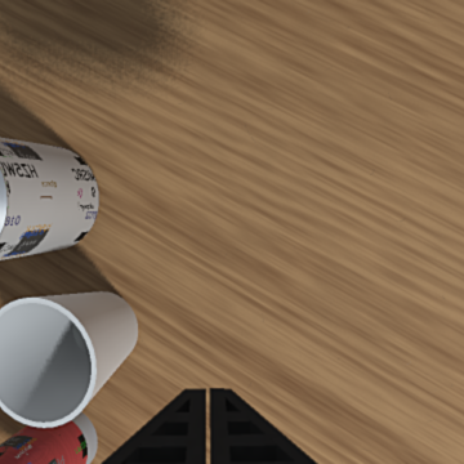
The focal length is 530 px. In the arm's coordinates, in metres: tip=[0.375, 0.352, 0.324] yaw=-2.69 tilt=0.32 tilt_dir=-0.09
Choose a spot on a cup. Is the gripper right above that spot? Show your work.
Cup: at (54, 353)
Going straight down, the gripper lands at: (309, 260)
Error right in the picture ≈ -0.169 m
Error up in the picture ≈ -0.066 m
Picture right, in the arm's axes = (cos(yaw), sin(yaw)) = (cos(-2.69), sin(-2.69)) = (-0.900, -0.436)
Picture up, in the arm's axes = (-sin(yaw), cos(yaw)) = (0.436, -0.900)
Move = error right · picture right + error up · picture up = -0.169 · (-0.900, -0.436) + (-0.066) · (0.436, -0.900) = (0.123, 0.133) m
New position = tip + move = (0.375, 0.352) + (0.123, 0.133) = (0.498, 0.485) m
Length of the move = √(0.123² + 0.133²) = 0.181 m
Lined up (within 0.02 m)? 0.181 ≥ 0.02, so no
